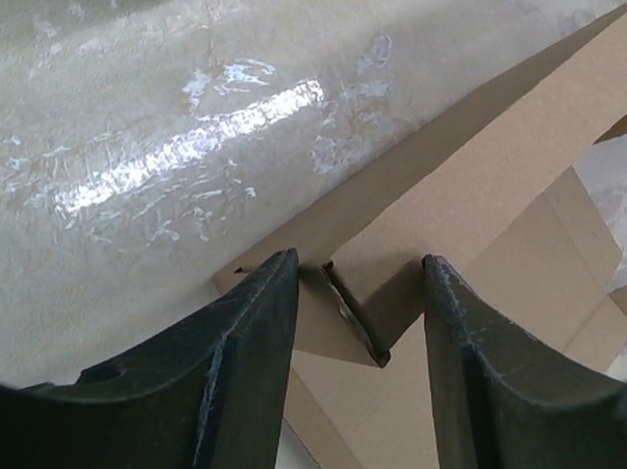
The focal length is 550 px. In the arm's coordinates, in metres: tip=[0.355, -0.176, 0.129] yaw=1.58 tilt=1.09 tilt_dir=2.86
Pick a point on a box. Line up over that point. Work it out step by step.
Box: pixel (482, 190)
Spot straight below the gripper: (359, 264)
Error right in the image ≈ 0.034 m
Error up in the image ≈ 0.022 m
Image right, in the arm's axes = (cos(yaw), sin(yaw)) = (cos(1.58), sin(1.58)) = (-0.009, 1.000)
Image up, in the arm's axes = (-sin(yaw), cos(yaw)) = (-1.000, -0.009)
Move = error right · image right + error up · image up = 0.034 · (-0.009, 1.000) + 0.022 · (-1.000, -0.009) = (-0.022, 0.034) m
Goal = tip + move = (0.355, -0.176) + (-0.022, 0.034) = (0.333, -0.142) m
Length of the move = √((-0.022)² + 0.034²) = 0.040 m
Lined up before moving (within 0.02 m)? 0.040 ≥ 0.02, so no
